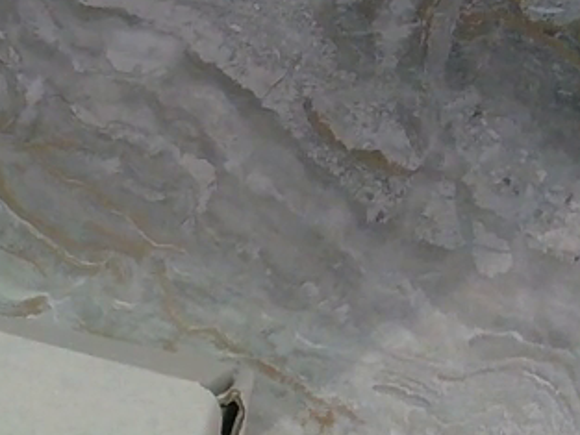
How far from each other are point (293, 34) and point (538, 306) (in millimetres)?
112

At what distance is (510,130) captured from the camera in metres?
0.233

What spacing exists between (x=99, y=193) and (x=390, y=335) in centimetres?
10.1

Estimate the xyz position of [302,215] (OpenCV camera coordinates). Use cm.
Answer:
(0.3, 0.0, 22.8)

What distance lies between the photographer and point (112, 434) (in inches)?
3.23

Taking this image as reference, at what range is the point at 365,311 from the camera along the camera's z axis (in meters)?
0.225

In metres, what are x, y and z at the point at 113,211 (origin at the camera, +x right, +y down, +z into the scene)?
(-0.056, -0.002, 0.226)

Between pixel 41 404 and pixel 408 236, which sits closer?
pixel 41 404

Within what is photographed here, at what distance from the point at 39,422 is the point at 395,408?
15.6cm

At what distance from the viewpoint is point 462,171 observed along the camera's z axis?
23.1 centimetres

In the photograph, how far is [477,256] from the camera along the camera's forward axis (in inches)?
8.98

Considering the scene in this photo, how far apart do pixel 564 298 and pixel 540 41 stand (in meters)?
0.078

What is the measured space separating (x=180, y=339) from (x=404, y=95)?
103 mm

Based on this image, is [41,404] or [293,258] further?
[293,258]

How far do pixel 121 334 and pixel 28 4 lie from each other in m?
0.113

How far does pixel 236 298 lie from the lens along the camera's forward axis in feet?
0.736

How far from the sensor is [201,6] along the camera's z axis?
236mm

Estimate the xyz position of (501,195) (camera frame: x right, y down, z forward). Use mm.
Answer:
(63, -6, 231)

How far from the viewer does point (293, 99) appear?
23.3cm

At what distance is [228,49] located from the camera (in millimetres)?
234

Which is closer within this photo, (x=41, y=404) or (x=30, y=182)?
(x=41, y=404)
